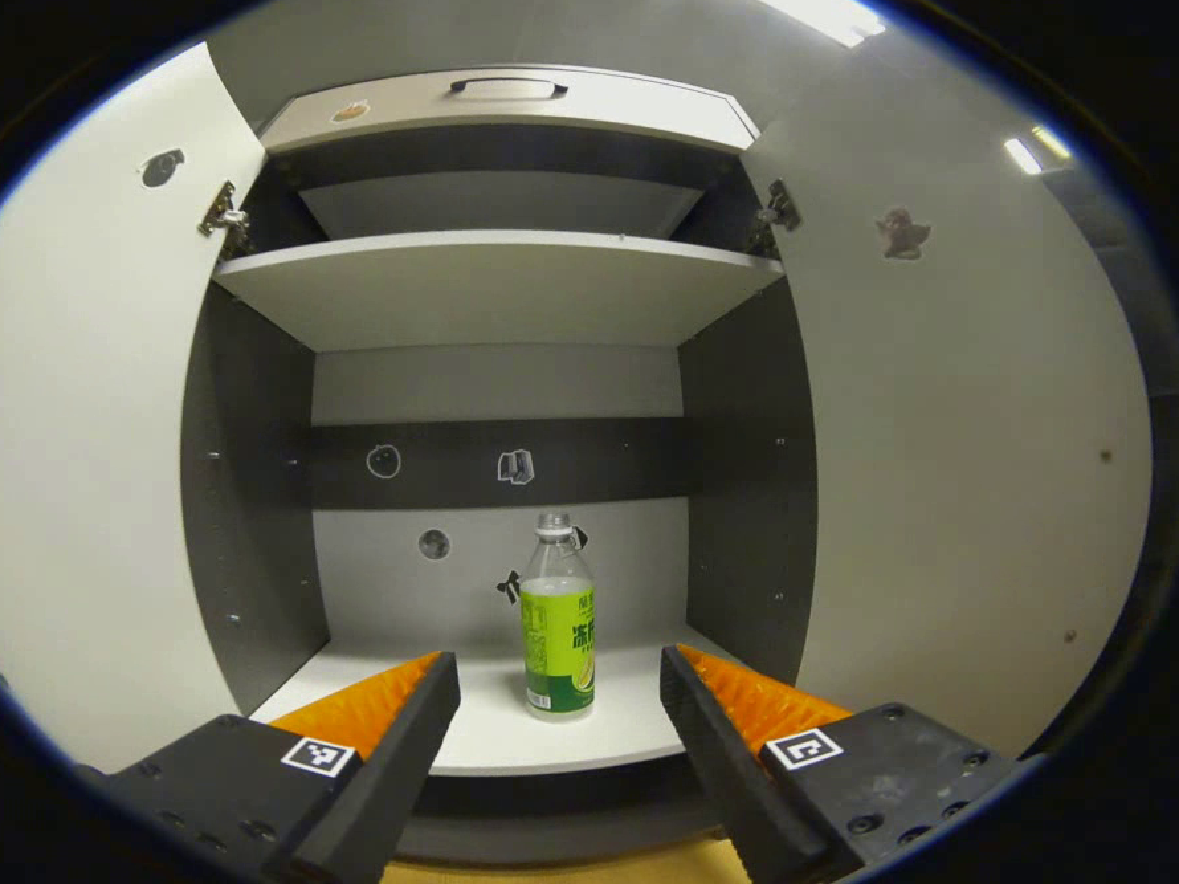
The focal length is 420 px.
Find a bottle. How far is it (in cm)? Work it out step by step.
Location: (558, 590)
Edge pixels: (522, 616), (593, 614)
Size in the image = √((593 - 522)² + (616 - 614)²) = 71 px
Actual size ≈ 5.8 cm
Distance from the camera = focal length × actual size / size in the image = 420 × 5.8 / 71 = 34.3 cm
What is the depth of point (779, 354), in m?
0.34
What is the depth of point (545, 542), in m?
0.35
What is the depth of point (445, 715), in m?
0.13
